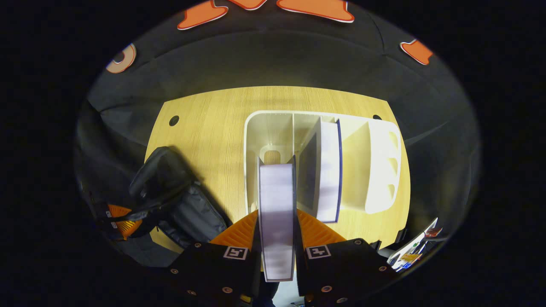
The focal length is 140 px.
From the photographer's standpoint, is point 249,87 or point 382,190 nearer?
point 382,190

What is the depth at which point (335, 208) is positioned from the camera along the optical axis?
146 mm

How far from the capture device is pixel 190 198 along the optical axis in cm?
33.1

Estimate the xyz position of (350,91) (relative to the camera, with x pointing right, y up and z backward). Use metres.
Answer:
(0.345, 0.333, -0.479)

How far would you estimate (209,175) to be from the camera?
39.7cm

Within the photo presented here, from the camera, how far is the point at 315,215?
0.15 metres

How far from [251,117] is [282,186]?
0.562 feet

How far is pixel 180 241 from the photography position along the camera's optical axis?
29.8 centimetres

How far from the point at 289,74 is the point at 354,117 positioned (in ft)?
0.95

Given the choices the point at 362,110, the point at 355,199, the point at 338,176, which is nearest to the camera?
the point at 338,176

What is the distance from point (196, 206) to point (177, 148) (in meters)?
0.26

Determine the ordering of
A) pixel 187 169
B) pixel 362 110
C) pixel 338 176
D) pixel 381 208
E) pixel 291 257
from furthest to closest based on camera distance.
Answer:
pixel 362 110 > pixel 187 169 > pixel 381 208 > pixel 338 176 > pixel 291 257

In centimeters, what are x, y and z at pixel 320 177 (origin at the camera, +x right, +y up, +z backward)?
(5.7, -2.8, -15.9)

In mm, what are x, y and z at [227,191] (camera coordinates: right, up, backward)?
(-142, -117, -385)

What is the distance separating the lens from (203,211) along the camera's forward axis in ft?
1.06

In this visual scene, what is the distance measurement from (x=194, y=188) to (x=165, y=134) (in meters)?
0.33

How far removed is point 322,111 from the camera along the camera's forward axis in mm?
465

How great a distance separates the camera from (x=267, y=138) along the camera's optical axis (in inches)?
13.54

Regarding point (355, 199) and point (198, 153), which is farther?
point (198, 153)

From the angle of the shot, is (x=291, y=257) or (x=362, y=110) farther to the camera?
(x=362, y=110)

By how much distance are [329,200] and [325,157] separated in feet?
0.20

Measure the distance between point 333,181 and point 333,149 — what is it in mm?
47

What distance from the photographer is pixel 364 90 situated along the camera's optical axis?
433mm
